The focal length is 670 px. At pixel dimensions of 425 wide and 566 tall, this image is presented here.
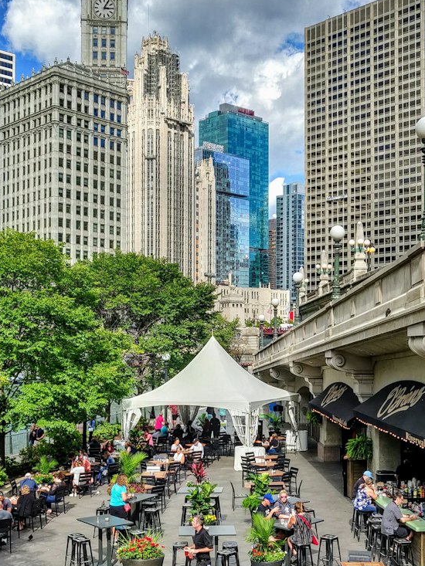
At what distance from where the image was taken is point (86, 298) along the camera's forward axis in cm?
3462

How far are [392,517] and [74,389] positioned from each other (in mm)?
15463

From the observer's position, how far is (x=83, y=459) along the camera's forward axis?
23.6m

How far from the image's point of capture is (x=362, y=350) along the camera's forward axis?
63.3 feet

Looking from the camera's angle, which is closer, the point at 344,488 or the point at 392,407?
the point at 392,407

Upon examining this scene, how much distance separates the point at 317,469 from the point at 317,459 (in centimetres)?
328

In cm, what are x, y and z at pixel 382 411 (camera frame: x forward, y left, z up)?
(1655, -427, -323)

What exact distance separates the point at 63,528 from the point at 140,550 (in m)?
6.50

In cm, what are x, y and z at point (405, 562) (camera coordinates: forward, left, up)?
(1438, -426, -619)

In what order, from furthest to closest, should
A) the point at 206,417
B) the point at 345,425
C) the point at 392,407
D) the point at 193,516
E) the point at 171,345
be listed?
the point at 171,345 → the point at 206,417 → the point at 345,425 → the point at 392,407 → the point at 193,516

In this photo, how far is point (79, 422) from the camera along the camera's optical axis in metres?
29.3

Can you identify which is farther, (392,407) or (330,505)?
(330,505)

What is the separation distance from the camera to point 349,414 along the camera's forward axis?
2081 centimetres

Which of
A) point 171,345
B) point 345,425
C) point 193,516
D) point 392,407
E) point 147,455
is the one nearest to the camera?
point 193,516

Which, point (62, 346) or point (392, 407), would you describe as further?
point (62, 346)

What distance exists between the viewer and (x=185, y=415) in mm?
43990

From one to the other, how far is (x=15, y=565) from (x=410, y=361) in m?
10.7

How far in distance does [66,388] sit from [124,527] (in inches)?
459

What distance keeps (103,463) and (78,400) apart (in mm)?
2756

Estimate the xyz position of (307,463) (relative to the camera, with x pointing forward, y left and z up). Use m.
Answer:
(30.69, -4.46, -8.47)

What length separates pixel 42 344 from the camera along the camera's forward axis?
26062mm

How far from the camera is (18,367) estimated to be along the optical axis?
26887 mm

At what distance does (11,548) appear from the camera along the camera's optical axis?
15.9m
